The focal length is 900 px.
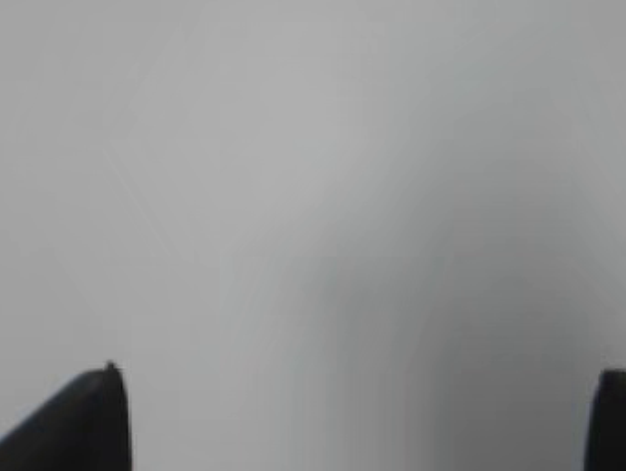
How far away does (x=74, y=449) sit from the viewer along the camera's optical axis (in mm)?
100

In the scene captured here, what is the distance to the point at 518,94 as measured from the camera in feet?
1.101

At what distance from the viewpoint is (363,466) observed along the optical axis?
34.5cm

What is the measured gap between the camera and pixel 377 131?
34.3 centimetres

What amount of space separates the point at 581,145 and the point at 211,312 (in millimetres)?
155

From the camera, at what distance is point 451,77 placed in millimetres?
339

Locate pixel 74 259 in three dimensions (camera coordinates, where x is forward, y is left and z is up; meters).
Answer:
(0.360, 0.094, -0.009)

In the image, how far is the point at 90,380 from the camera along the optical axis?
11.6 centimetres

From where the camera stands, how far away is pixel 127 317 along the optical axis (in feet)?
1.172

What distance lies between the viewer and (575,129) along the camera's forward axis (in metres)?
0.333

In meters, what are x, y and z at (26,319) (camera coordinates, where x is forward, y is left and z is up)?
(0.363, 0.113, -0.033)

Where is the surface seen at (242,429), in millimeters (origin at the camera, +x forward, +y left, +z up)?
(351, 27, -75)

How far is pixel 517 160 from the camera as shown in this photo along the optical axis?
336 mm

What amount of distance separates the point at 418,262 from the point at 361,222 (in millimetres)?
27

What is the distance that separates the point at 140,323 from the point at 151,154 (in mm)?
66

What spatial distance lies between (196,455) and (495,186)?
6.10 inches
